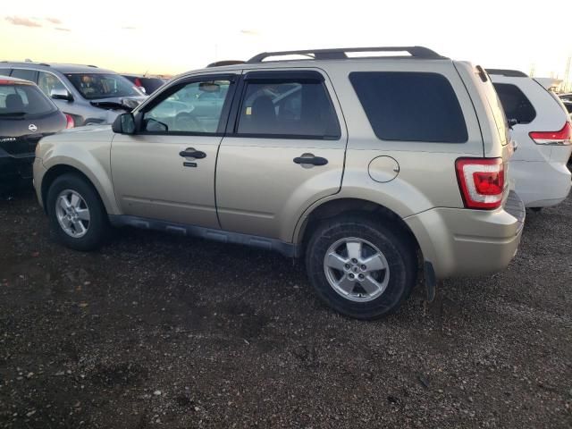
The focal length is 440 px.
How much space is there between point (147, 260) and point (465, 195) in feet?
9.70

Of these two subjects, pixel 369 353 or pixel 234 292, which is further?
pixel 234 292

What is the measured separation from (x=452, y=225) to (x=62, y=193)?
3.63m

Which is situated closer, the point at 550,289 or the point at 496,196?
the point at 496,196

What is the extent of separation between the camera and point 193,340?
3031mm

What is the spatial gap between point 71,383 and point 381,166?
235 cm

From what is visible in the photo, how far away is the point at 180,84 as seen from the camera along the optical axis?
3.83 m

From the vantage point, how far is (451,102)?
9.38 feet

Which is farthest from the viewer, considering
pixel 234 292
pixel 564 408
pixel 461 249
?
pixel 234 292

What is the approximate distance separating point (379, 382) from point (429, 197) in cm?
121

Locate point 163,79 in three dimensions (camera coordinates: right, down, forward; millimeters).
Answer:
(-5317, -5858, 19047)

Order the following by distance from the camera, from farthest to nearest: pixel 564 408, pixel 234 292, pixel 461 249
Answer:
pixel 234 292, pixel 461 249, pixel 564 408

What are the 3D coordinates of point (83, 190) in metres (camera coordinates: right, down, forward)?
(-1.93, -0.23, 4.20)

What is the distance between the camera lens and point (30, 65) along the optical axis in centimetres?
852

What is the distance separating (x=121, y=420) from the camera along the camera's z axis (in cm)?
232

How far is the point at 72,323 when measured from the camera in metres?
3.21

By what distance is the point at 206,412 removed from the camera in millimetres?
2389

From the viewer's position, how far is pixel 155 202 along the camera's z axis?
12.8 ft

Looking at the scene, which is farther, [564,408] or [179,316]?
[179,316]

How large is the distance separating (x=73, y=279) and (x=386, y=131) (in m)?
2.95

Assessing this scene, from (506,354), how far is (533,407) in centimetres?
51

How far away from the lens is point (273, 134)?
11.1 ft

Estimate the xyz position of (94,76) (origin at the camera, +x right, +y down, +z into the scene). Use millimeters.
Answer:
(-3739, -2693, 8586)
